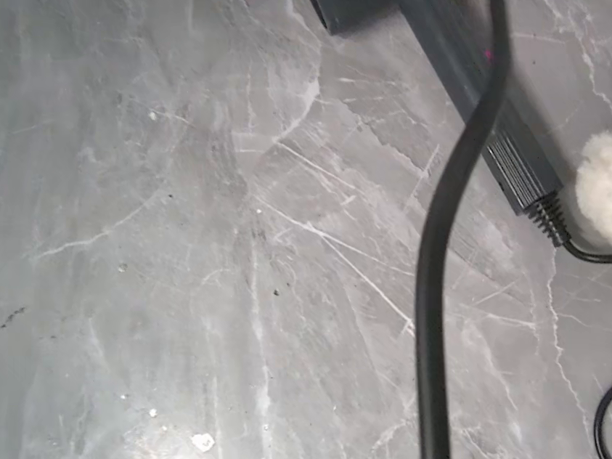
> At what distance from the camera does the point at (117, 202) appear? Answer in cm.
Looks like 38.1 centimetres.
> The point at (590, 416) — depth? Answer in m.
About 0.254 metres from the camera.
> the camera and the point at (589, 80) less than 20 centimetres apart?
nope
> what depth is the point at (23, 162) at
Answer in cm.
Around 41.2 centimetres.
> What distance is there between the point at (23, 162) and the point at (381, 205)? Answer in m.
~0.262 metres
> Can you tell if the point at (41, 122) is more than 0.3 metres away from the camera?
yep
